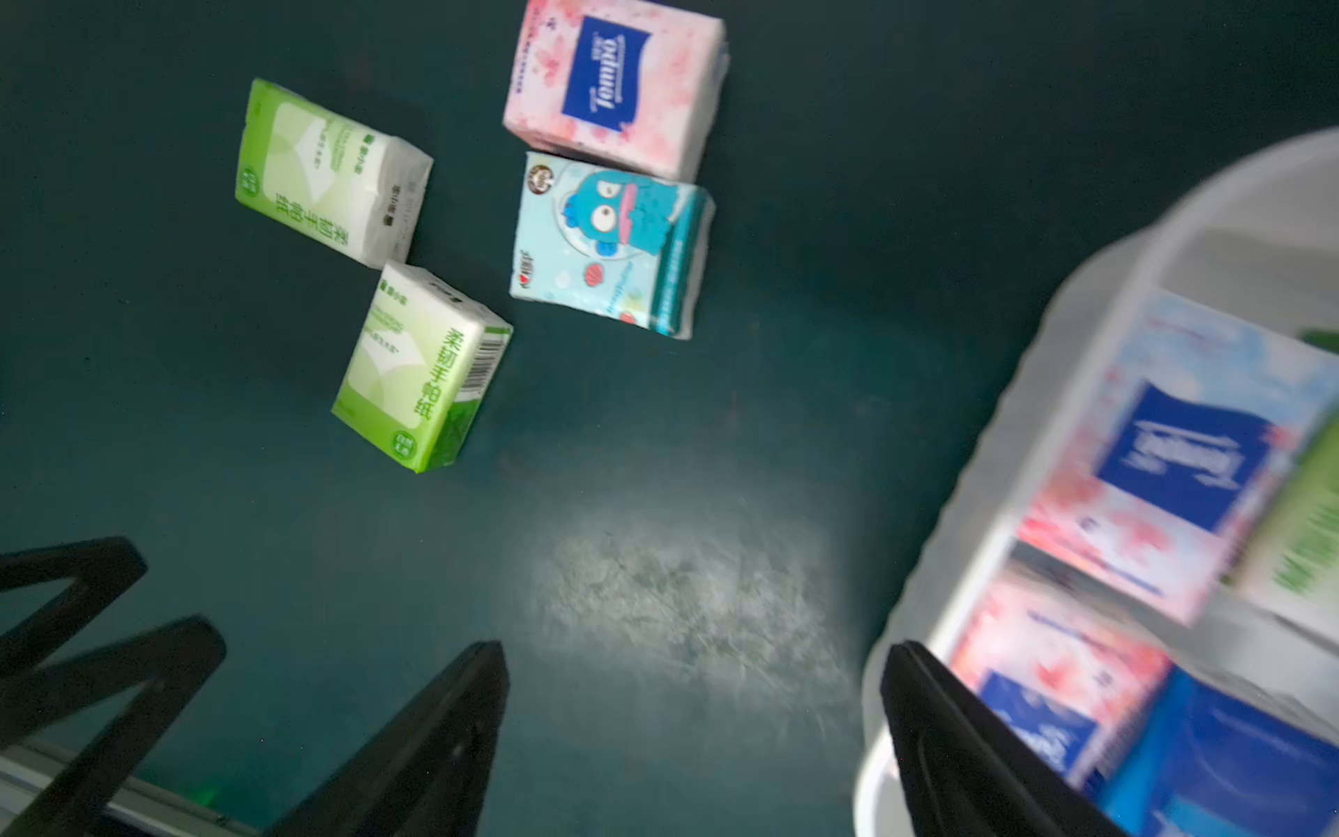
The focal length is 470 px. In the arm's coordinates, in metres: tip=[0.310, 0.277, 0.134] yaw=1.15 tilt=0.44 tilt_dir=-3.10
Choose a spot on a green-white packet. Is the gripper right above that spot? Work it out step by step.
Green-white packet: at (337, 178)
Spot straight below the gripper: (743, 512)
Error right in the image: about -0.176 m
Error up in the image: about 0.136 m
Image right, in the arm's axes = (cos(yaw), sin(yaw)) = (cos(1.15), sin(1.15)) = (0.408, 0.913)
Image up, in the arm's axes = (-sin(yaw), cos(yaw)) = (-0.913, 0.408)
Move = error right * image right + error up * image up = -0.176 * (0.408, 0.913) + 0.136 * (-0.913, 0.408) = (-0.196, -0.105) m
New position = tip + move = (0.310, 0.277) + (-0.196, -0.105) = (0.114, 0.172) m
Length of the move = sqrt((-0.196)^2 + (-0.105)^2) = 0.222 m
Lined up (within 0.02 m)? 0.222 >= 0.02, so no
